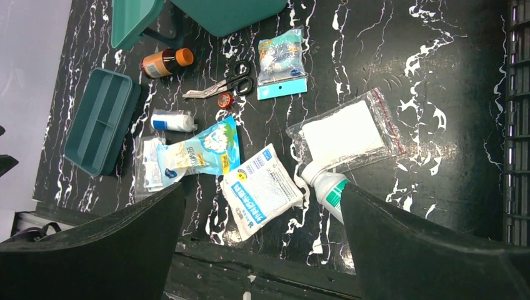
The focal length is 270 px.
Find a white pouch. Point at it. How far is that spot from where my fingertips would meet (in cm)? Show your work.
Where the fingertips would meet: at (262, 187), depth ≈ 14.9 cm
White pouch: at (262, 193), depth ≈ 37.8 cm
Ahead = object depth − fingertip depth = 37.8 − 14.9 = 22.9 cm
Right of the fingertips ≈ -0.3 cm
Down from the fingertips ≈ 3.7 cm
Distance = √(ahead² + right² + down²) = √(22.9² + (-0.3)² + 3.7²) = 23.2 cm
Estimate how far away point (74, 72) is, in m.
0.694
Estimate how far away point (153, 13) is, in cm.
39.9
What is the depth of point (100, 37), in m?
0.662
